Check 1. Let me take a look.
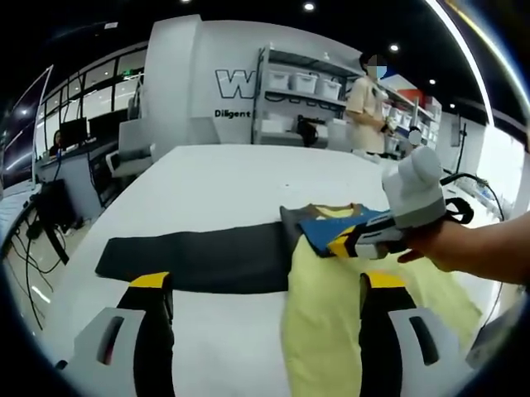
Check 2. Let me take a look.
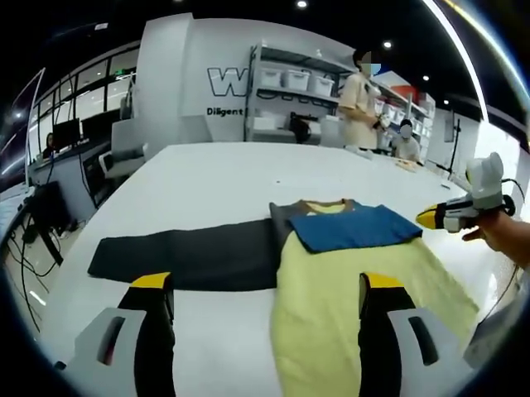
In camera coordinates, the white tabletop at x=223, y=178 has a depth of forty-eight centimetres.
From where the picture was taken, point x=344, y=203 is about thirty-nine centimetres away.
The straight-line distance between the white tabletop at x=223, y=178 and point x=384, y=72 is four hundred forty centimetres.
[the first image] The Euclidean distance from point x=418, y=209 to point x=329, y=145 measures one hundred ninety-four centimetres.
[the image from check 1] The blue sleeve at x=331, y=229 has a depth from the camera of thirty-one centimetres.
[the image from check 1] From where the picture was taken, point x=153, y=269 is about nineteen centimetres away.
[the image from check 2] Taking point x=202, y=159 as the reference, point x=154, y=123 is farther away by one hundred fifteen centimetres.
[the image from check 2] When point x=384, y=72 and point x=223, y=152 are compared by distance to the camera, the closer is point x=223, y=152.
